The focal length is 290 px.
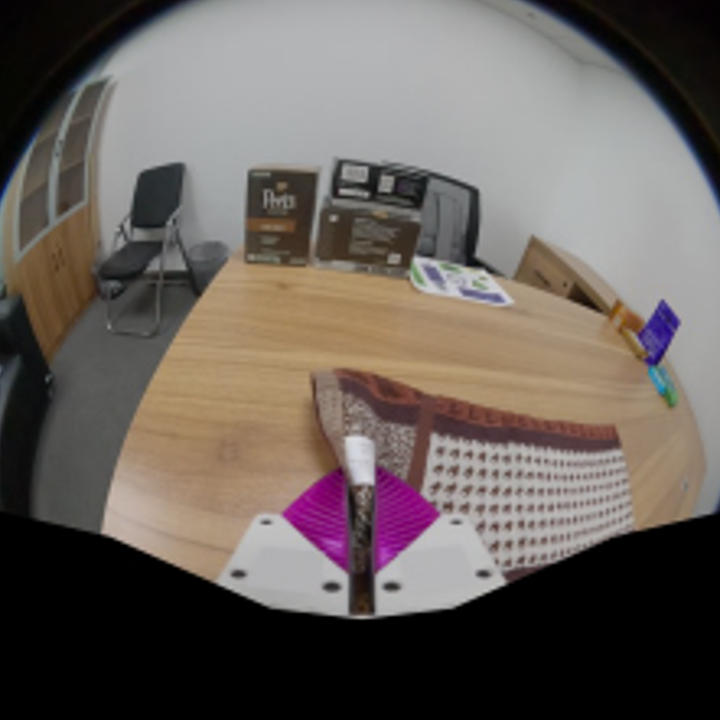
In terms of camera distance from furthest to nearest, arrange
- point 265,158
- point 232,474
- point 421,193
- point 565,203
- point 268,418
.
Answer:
point 565,203, point 265,158, point 421,193, point 268,418, point 232,474

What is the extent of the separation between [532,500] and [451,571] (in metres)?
0.162

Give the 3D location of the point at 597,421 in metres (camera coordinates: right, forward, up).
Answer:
(0.324, 0.276, -0.084)

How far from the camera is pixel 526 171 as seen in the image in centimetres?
121.7

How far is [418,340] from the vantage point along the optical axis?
321 mm

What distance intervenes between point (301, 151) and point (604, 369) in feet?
5.063

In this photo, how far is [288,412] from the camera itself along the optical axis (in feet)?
0.735

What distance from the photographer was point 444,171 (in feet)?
4.166

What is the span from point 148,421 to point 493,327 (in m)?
0.428

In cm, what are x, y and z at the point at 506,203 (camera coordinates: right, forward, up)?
(89.9, 138.5, 96.3)

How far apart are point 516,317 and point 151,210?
175.0cm

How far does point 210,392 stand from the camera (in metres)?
0.220

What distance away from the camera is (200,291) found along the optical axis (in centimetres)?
145.4

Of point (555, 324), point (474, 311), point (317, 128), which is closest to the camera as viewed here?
point (474, 311)

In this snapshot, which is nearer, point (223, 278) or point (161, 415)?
point (161, 415)

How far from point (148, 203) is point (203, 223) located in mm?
406

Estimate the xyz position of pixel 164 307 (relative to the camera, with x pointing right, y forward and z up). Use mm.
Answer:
(-1170, 1390, 312)

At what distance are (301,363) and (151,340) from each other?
4.586 feet

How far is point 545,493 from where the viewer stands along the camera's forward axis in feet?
0.588

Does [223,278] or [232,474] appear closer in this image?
[232,474]

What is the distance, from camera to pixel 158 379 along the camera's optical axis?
0.706 ft

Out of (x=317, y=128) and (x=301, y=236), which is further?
(x=317, y=128)

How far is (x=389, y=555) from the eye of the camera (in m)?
0.078
